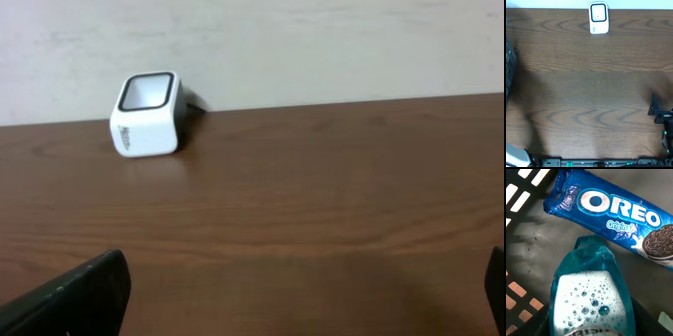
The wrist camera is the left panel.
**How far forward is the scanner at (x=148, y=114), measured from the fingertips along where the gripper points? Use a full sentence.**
The fingertips would draw level with the scanner at (x=148, y=114) after a forward move of 38.7 cm.

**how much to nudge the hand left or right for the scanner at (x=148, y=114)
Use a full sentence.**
The lateral move that lines the hand up with the scanner at (x=148, y=114) is 21.3 cm to the left.

